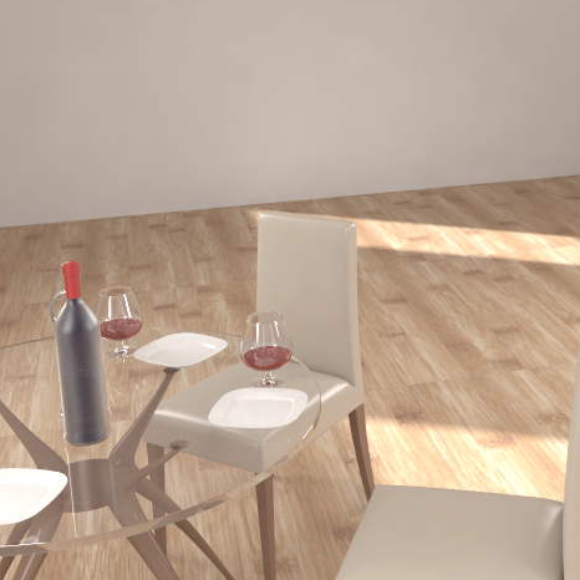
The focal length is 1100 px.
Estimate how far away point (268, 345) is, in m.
2.81
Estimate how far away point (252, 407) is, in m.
2.70
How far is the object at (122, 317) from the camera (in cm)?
312.7
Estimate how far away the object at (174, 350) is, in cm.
310.0
